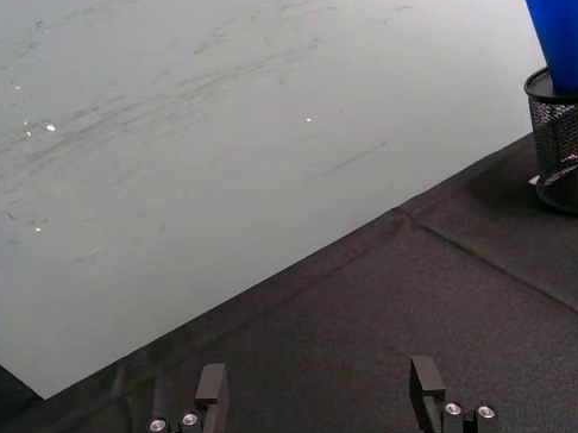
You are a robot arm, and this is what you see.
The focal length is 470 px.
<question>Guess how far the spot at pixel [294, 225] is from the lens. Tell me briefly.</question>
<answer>Estimated at 0.759 m.</answer>
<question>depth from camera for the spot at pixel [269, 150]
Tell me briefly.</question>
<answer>It's roughly 0.702 m from the lens.</answer>
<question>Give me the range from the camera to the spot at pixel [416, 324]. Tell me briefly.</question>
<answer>I'd estimate 0.327 m.</answer>
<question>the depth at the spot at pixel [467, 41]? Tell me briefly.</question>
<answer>It's about 0.728 m away.</answer>
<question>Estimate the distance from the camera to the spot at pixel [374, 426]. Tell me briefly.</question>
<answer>0.274 m or so.</answer>
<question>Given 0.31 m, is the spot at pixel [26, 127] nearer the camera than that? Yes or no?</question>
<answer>no</answer>
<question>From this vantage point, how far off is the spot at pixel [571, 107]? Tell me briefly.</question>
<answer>That's 0.319 m.</answer>
